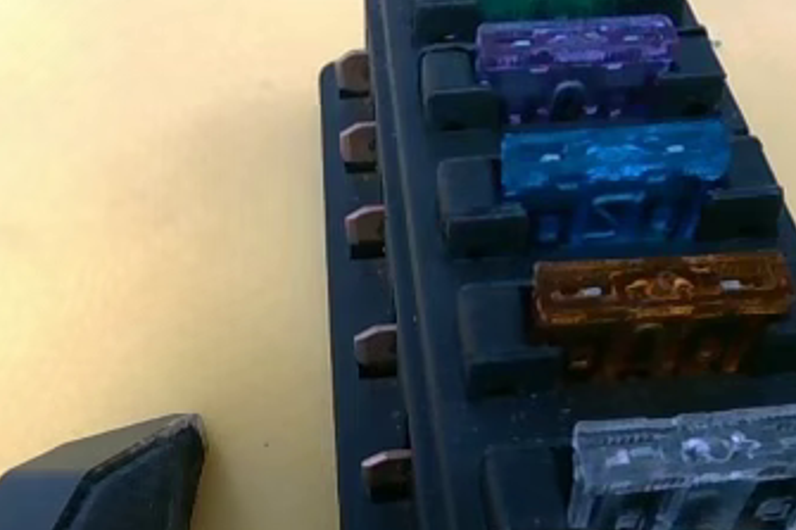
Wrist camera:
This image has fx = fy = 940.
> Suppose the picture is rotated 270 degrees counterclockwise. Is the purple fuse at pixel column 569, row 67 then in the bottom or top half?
bottom
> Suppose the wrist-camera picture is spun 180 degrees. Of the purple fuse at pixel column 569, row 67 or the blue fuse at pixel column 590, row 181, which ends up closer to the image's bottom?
the purple fuse
